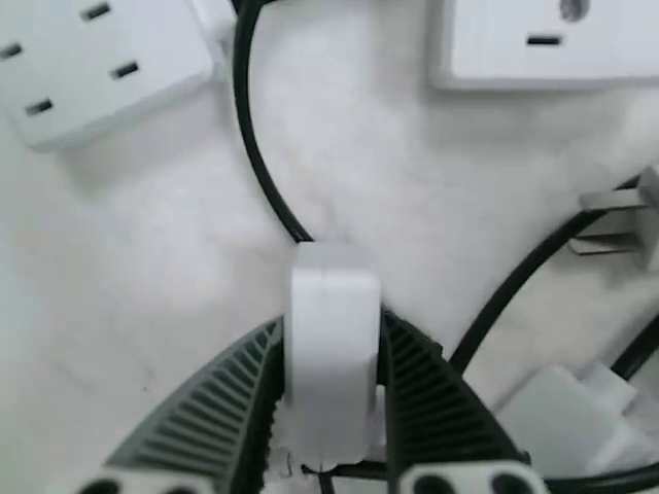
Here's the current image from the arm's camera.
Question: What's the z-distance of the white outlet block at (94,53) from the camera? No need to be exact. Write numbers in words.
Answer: Four inches

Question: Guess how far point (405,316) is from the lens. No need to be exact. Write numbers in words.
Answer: Five inches

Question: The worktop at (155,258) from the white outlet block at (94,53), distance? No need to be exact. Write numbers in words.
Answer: Two inches

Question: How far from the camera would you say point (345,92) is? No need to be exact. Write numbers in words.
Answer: Four inches

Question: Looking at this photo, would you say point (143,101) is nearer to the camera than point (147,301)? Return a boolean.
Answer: True

